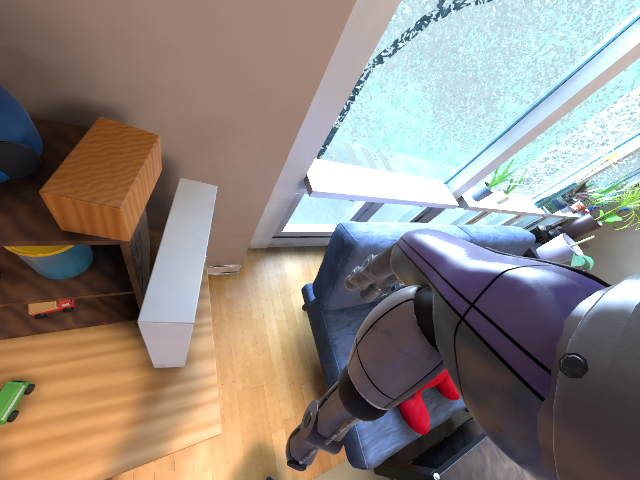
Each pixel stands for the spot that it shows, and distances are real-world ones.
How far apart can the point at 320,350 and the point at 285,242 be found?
77.4 cm

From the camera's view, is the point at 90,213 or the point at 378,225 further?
the point at 378,225

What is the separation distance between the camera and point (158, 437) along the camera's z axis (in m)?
0.698

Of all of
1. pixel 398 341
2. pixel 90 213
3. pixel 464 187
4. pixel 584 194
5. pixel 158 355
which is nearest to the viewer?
pixel 398 341

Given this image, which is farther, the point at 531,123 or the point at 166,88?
the point at 531,123

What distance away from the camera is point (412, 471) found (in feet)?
3.517

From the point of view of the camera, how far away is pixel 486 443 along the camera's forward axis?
1.142 m

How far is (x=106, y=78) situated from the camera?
540 mm

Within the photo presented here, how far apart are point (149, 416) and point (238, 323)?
668 millimetres

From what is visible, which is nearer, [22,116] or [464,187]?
[22,116]

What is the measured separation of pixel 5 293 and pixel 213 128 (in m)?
0.597

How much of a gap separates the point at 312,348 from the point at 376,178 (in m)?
1.074

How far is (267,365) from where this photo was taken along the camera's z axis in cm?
132.9

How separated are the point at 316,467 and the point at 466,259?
5.081 feet

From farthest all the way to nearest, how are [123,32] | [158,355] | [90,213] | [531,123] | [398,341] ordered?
1. [531,123]
2. [158,355]
3. [123,32]
4. [90,213]
5. [398,341]

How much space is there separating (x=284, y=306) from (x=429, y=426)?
92.2cm

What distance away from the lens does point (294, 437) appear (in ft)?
0.408

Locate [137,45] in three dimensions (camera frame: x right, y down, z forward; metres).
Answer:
(-0.372, -0.396, 0.508)

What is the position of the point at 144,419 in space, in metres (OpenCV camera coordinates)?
(-0.496, 0.507, 0.705)

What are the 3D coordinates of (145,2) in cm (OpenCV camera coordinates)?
(-32.2, -43.8, 45.9)

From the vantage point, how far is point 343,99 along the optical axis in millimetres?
911

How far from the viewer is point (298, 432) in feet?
0.406

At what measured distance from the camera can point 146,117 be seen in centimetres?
63.1
